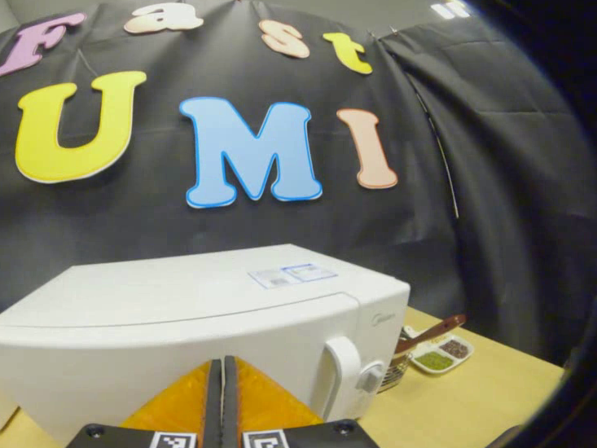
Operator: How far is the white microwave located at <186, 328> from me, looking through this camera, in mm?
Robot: I'd say 148 mm.
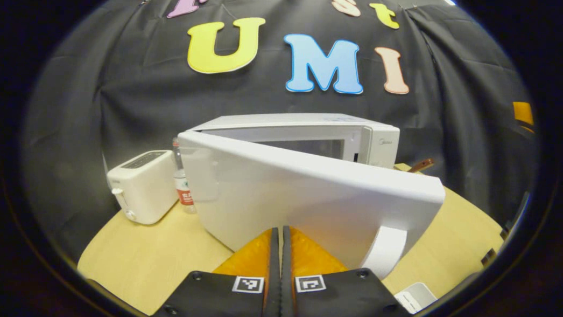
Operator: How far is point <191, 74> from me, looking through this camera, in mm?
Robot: I'd say 546 mm.
